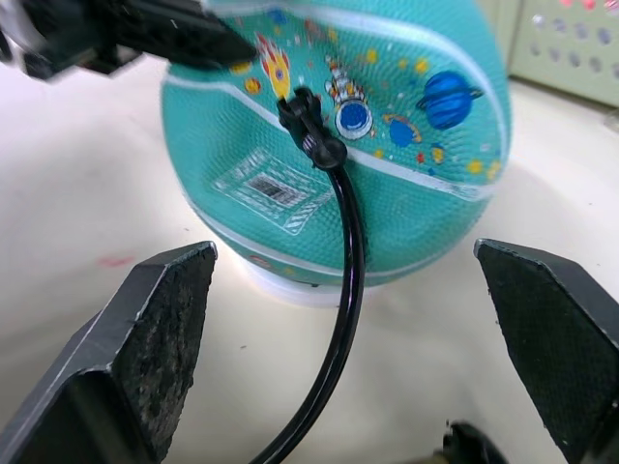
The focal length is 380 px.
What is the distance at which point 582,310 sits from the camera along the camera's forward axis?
6.5cm

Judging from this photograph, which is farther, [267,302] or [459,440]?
[267,302]

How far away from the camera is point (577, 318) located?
2.58 inches

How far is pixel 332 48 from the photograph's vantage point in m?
0.154

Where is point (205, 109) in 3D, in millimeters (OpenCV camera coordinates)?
(-52, -60, 189)

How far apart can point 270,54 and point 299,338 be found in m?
0.143

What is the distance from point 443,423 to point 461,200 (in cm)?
10.2

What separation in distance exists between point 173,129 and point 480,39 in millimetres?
142

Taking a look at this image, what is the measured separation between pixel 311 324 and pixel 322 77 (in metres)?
0.125

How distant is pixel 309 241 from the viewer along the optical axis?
0.512 ft

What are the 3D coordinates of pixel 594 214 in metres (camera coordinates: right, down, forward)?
(0.204, -0.010, 0.268)

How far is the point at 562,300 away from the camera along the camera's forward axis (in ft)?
0.227

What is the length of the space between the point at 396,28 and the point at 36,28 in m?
0.168

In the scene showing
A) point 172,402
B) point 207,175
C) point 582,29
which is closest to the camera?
point 172,402

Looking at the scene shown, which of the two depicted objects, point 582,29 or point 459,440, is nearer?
point 459,440

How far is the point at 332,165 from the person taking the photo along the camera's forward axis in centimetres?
15.1

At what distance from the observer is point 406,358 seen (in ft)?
0.630

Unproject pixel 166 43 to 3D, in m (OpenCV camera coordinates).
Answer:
(-0.072, -0.093, 0.190)

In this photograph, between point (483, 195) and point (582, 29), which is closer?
point (483, 195)

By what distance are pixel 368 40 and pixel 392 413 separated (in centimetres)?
16.0

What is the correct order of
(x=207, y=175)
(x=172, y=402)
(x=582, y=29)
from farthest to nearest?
1. (x=582, y=29)
2. (x=207, y=175)
3. (x=172, y=402)

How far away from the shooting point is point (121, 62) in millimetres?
200

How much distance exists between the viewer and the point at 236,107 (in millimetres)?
188
